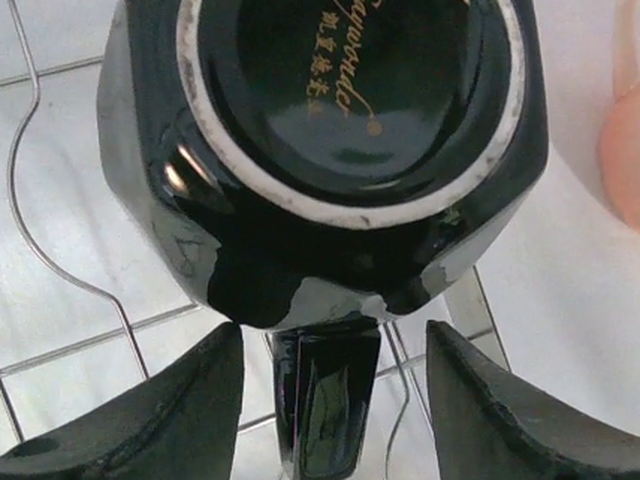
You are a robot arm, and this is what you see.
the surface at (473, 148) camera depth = 8.4 cm.
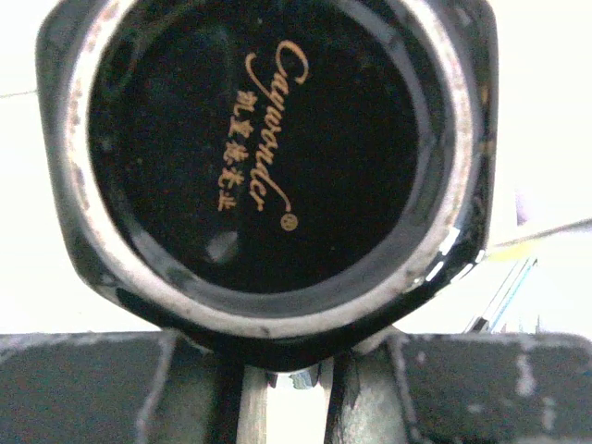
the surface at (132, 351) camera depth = 3.4 cm.
